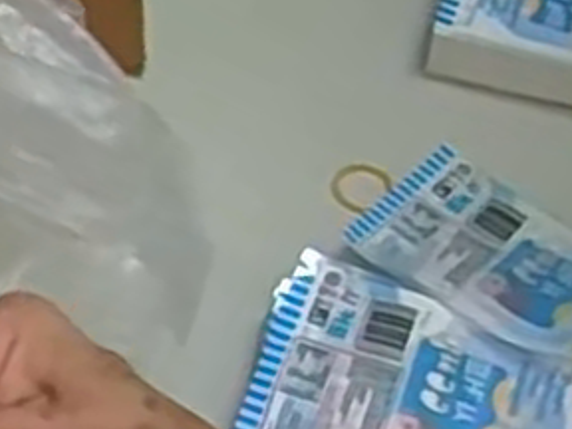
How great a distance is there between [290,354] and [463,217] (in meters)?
0.088

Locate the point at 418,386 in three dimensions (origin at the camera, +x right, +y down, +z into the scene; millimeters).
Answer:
(41, 53, 427)

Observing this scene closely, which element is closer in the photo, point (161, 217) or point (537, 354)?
point (161, 217)

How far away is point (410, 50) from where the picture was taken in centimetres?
51.9

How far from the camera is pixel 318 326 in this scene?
17.14 inches

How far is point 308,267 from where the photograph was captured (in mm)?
449

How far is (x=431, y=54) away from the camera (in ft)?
1.667

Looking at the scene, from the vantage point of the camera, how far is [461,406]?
425mm

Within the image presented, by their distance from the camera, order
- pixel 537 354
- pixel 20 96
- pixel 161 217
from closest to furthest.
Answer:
pixel 20 96, pixel 161 217, pixel 537 354

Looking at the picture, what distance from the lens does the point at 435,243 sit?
46.4cm

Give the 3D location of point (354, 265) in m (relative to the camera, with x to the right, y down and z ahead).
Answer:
(0.022, 0.017, 0.452)

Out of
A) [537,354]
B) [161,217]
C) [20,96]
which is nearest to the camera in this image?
[20,96]

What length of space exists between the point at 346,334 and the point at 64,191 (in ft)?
0.392

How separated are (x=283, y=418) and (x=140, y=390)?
9.0cm

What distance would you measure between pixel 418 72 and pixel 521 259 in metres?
0.089

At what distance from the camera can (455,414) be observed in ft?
1.387

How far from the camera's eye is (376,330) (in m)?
0.436

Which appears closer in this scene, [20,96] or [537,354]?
[20,96]

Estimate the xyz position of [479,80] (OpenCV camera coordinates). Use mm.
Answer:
(71, -49, 512)

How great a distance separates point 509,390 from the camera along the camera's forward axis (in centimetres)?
43.0

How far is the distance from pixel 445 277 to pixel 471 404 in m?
0.046
